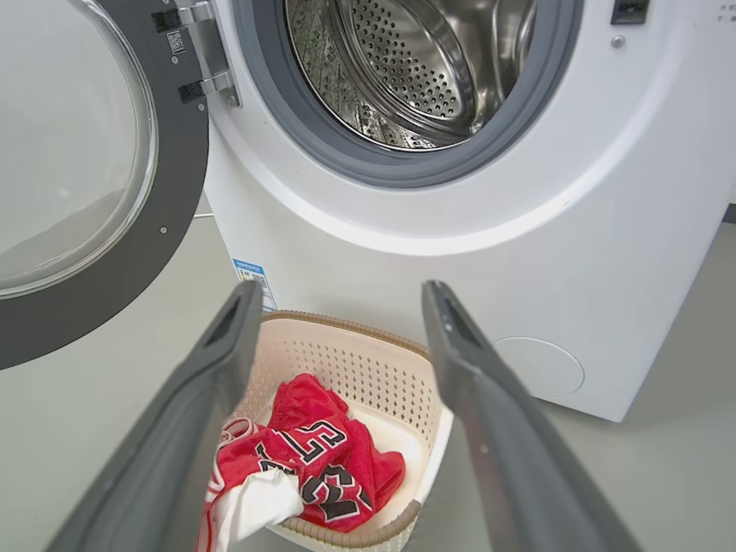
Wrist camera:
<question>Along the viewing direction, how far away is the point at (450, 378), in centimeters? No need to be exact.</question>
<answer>Roughly 9 cm from the viewpoint.</answer>
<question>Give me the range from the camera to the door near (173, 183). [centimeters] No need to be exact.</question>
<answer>The door near (173, 183) sits about 46 cm away.</answer>
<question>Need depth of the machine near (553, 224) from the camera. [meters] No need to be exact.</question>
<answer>Approximately 0.40 m.</answer>
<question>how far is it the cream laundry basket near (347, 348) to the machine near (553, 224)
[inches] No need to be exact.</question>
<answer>Looks like 12 in.</answer>
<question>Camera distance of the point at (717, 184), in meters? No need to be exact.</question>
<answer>Close to 0.32 m.</answer>
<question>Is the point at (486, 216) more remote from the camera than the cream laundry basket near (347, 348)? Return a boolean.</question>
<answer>False</answer>
